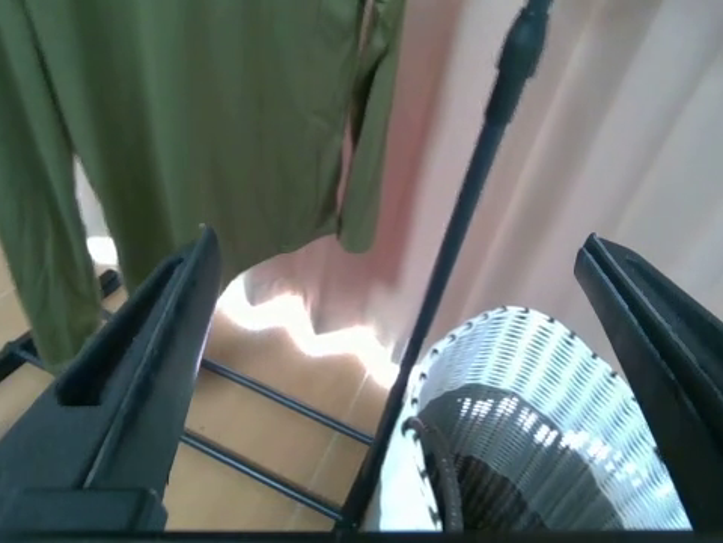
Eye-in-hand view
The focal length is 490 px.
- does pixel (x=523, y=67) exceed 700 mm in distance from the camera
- no
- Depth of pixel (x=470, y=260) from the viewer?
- Looks like 95.6 cm.
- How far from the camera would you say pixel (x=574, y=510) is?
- The depth is 67.5 cm.
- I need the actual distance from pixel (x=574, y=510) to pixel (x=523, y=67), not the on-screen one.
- Close to 59.8 cm.
